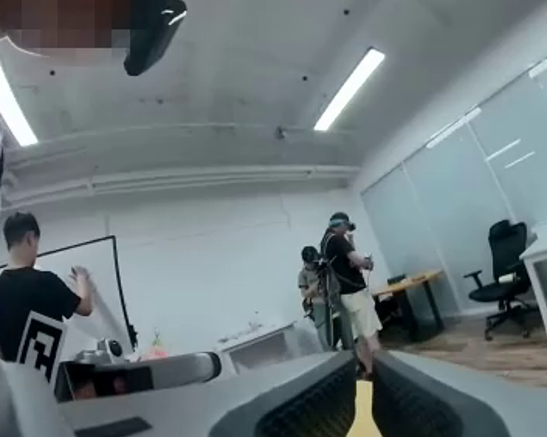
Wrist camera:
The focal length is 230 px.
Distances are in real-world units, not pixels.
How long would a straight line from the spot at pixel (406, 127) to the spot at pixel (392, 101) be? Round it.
roughly 0.5 meters
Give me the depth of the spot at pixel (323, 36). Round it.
roughly 2.6 meters
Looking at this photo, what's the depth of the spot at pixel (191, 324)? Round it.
roughly 3.0 meters
